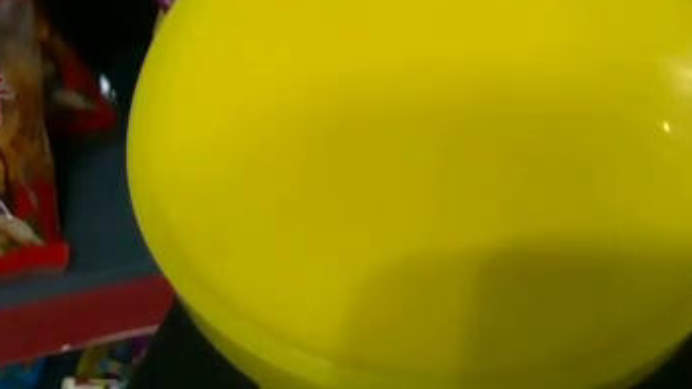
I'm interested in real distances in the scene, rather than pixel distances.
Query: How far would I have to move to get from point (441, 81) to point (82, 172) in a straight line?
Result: 50.5 centimetres
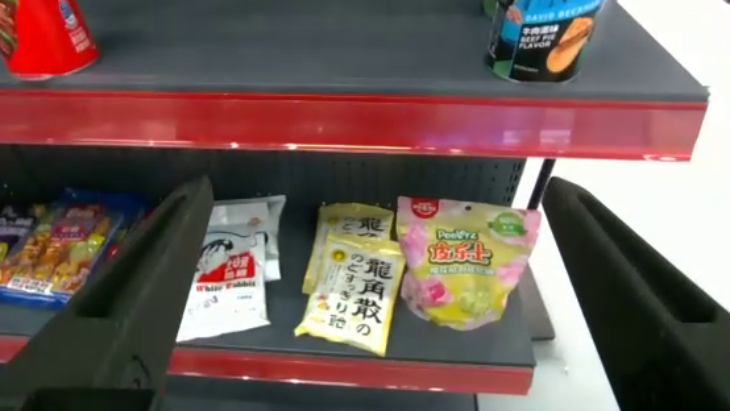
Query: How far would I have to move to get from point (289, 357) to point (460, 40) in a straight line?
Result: 47.2 centimetres
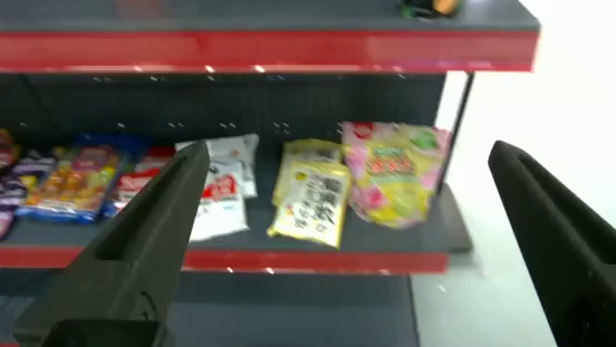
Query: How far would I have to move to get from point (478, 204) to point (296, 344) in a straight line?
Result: 89.4 centimetres
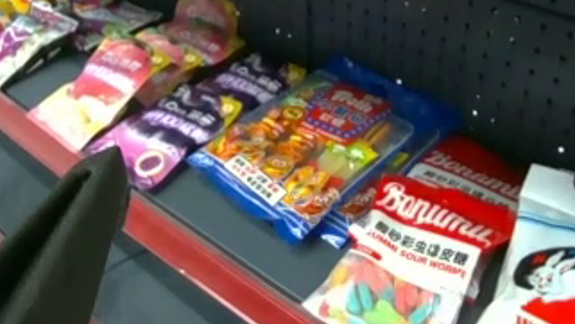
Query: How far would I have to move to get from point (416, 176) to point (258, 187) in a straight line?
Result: 15.8 centimetres
